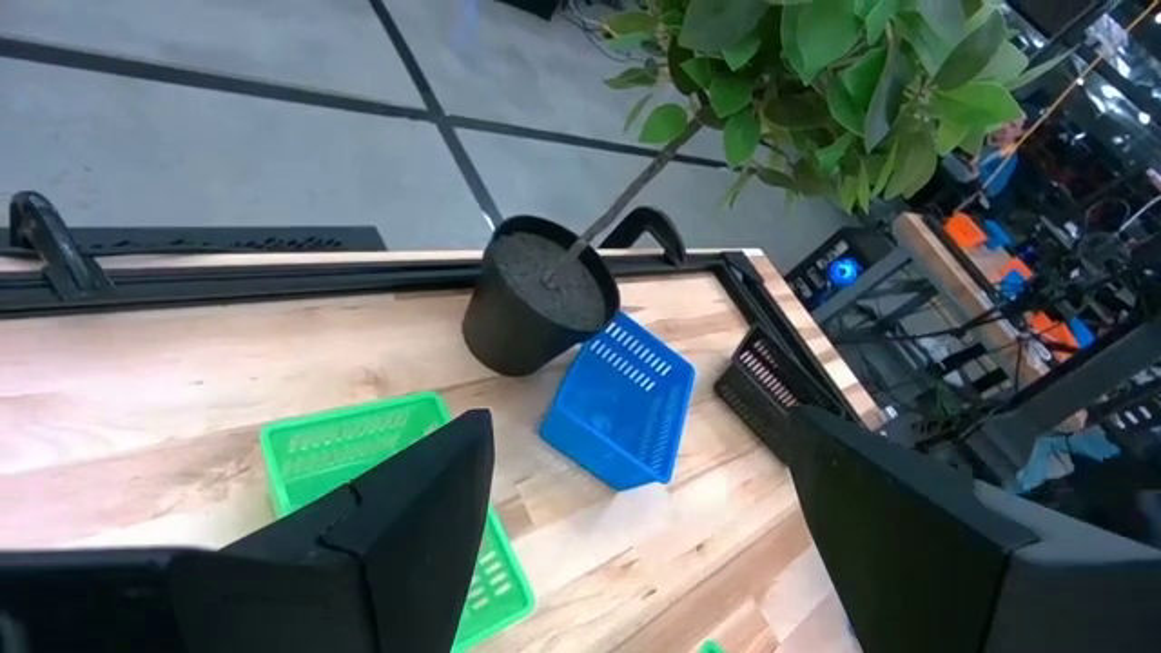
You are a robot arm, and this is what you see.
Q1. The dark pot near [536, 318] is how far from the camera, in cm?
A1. roughly 44.3 cm

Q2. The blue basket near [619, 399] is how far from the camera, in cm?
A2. roughly 58.2 cm

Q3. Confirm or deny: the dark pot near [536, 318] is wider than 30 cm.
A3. no

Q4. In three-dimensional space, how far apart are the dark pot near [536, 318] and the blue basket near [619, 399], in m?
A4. roughly 0.174 m

